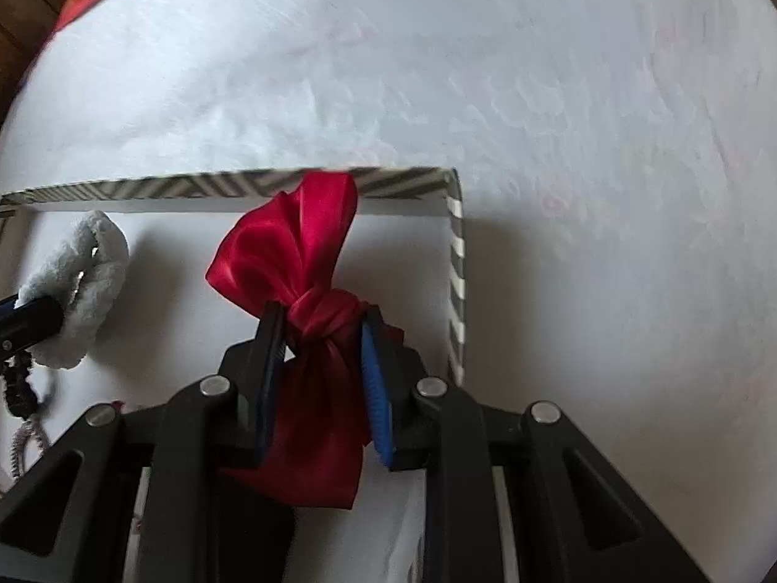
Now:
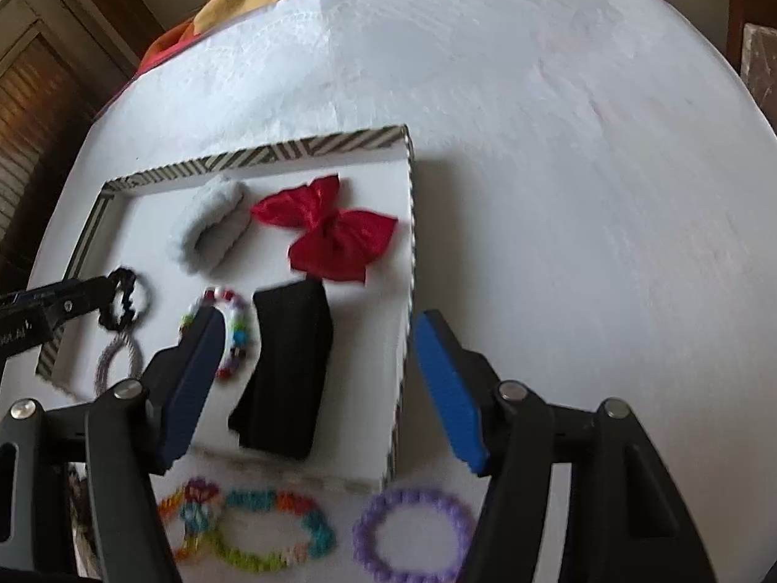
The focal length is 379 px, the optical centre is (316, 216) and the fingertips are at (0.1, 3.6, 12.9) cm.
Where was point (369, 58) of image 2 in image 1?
[378, 9]
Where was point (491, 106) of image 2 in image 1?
[582, 121]
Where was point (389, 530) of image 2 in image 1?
out of view
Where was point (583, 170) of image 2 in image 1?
[709, 270]
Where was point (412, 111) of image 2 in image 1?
[451, 111]
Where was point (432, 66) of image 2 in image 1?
[485, 32]
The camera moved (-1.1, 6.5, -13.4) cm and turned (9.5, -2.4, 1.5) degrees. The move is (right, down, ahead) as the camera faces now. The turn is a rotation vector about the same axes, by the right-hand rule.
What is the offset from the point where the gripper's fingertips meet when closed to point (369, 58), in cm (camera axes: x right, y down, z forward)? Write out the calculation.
Match in image 1: (378, 9)
Lens distortion: too large to triangulate
Depth by eye ≈ 32.3 cm
Right of the camera ≈ 4.8 cm
Down from the camera ≈ -14.5 cm
Offset = (right, down, depth) - fingertips = (4.8, -14.5, 32.3) - (0.1, 3.6, 12.9) = (4.7, -18.1, 19.4) cm
Is that point where the fingertips would close? no
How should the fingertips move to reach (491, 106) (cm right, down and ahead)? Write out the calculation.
Match in image 1: (582, 121)
Lens distortion: too large to triangulate
Depth by eye ≈ 27.4 cm
Right of the camera ≈ 14.1 cm
Down from the camera ≈ -8.9 cm
Offset = (right, down, depth) - fingertips = (14.1, -8.9, 27.4) - (0.1, 3.6, 12.9) = (14.0, -12.5, 14.5) cm
Is that point where the fingertips would close? no
